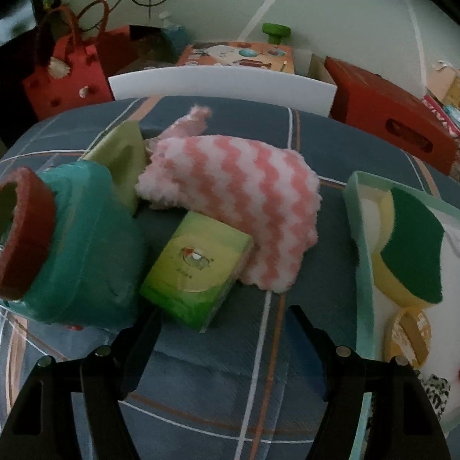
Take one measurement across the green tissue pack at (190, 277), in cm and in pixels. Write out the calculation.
Real size ~ 6.1 cm
Edge pixels: (169, 315), (223, 223)
Size in the image = sqrt((223 - 169)**2 + (315 - 223)**2) = 107 px
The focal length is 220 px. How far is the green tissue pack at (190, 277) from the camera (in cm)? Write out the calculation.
Depth = focal length * real size / size in the image = 220 * 6.1 / 107 = 12.5 cm
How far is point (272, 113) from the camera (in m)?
0.246
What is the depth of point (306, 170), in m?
0.114
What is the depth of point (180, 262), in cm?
12.3
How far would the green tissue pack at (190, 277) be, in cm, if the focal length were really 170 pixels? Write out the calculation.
Depth = focal length * real size / size in the image = 170 * 6.1 / 107 = 9.7 cm
